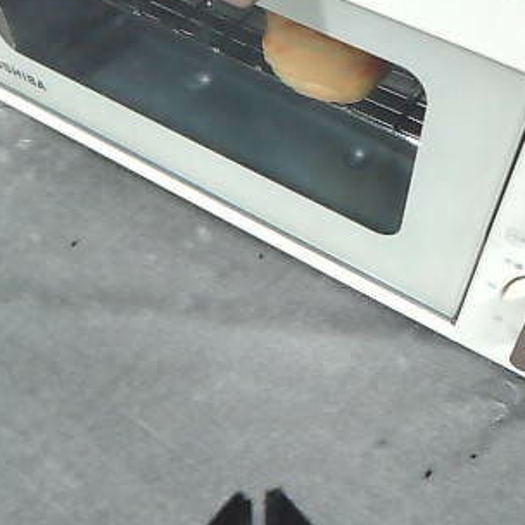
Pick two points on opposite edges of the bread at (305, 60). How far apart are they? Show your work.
Real size ≈ 4.9 cm
Edge pixels: (263, 43), (371, 89)
Apparent size = sqrt((371 - 263)^2 + (89 - 43)^2) = 117 px
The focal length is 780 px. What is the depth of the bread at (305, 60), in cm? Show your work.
Distance = focal length * real size / apparent size = 780 * 4.9 / 117 = 32.7 cm
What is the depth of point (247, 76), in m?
0.440
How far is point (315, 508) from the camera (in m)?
0.338
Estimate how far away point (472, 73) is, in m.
0.234
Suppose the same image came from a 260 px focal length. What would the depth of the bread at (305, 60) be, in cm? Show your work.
Distance = focal length * real size / apparent size = 260 * 4.9 / 117 = 10.9 cm
